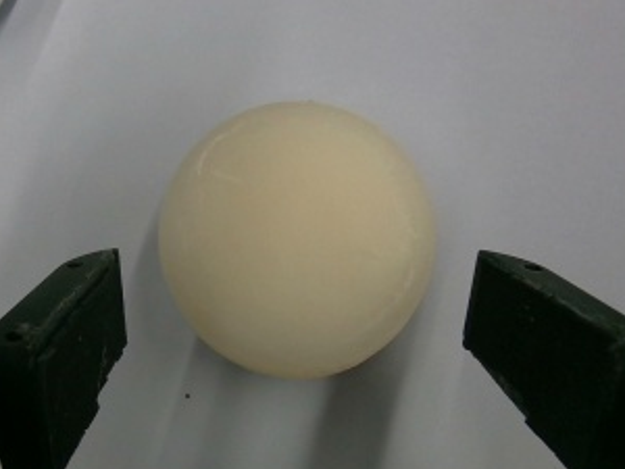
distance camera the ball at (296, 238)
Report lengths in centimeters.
It's 10 cm away.

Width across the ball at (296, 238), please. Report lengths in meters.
I'd estimate 0.06 m.

